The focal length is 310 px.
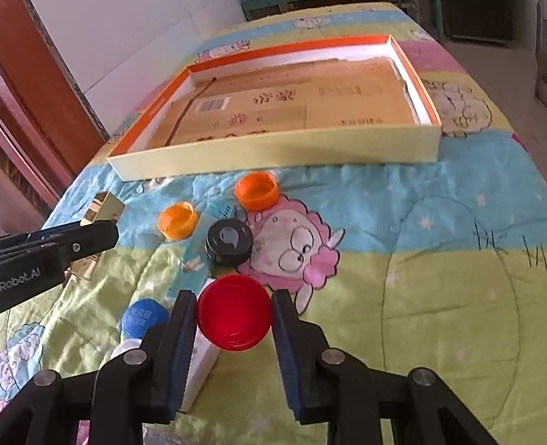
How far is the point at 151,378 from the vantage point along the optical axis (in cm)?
7.0

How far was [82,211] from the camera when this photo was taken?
0.279m

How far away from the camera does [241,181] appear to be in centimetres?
22.4

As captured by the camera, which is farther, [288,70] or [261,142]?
[288,70]

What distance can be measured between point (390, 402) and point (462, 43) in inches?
93.38

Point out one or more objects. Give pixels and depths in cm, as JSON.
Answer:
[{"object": "kiddie cartoon quilt", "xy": [462, 270], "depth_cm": 14.9}, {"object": "black lid", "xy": [229, 241], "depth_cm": 18.4}, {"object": "red lid", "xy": [235, 311], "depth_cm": 11.5}, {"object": "blue cap", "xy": [144, 315], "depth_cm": 16.4}]

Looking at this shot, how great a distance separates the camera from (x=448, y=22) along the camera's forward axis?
1.511 m

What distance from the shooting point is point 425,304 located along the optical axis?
144mm

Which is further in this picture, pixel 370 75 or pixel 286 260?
pixel 370 75

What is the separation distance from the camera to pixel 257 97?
324 millimetres

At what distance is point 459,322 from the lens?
13.1cm

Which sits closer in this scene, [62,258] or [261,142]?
[62,258]

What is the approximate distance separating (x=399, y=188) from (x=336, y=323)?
10.4cm

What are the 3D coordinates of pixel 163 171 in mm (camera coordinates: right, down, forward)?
(-102, -48, 267)

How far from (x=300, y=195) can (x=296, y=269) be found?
2.36 inches

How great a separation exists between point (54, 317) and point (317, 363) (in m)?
0.221

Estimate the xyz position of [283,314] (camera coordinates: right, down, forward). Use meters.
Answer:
(0.004, 0.032, 0.102)

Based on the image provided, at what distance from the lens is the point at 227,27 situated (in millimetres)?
846
